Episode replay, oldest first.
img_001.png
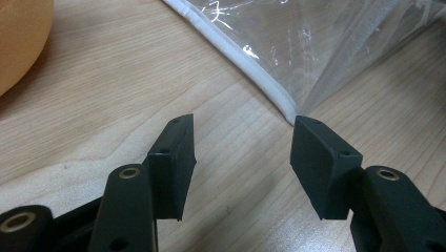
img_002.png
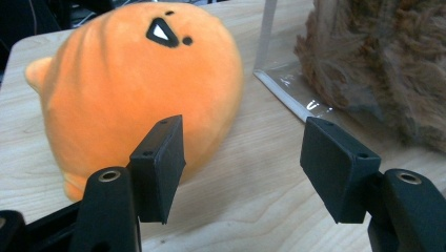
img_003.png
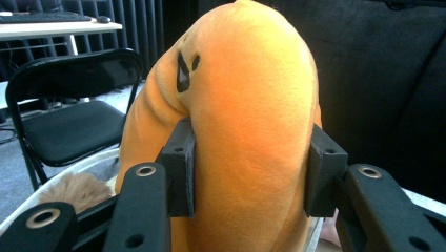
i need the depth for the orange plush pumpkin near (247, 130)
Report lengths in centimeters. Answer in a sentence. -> The camera sees the orange plush pumpkin near (247, 130) at a depth of 7.8 centimetres.
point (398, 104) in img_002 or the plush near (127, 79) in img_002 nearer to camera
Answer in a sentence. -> For point (398, 104) in img_002 versus the plush near (127, 79) in img_002, closer to the camera is the plush near (127, 79) in img_002.
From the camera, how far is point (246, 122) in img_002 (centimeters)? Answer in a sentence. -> Point (246, 122) in img_002 has a depth from the camera of 22.8 centimetres.
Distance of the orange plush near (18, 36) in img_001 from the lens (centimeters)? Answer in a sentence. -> The range from the camera to the orange plush near (18, 36) in img_001 is 10.1 centimetres.
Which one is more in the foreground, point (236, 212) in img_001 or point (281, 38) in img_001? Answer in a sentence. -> Of the two, point (236, 212) in img_001 and point (281, 38) in img_001, the one nearest the camera is point (236, 212) in img_001.
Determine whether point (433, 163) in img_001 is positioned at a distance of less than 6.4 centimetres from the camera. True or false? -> false
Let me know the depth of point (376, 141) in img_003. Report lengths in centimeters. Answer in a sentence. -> Seen from the camera, point (376, 141) in img_003 lies at a depth of 115.4 centimetres.
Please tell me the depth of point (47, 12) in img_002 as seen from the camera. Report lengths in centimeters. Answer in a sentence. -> The depth of point (47, 12) in img_002 is 110.4 centimetres.
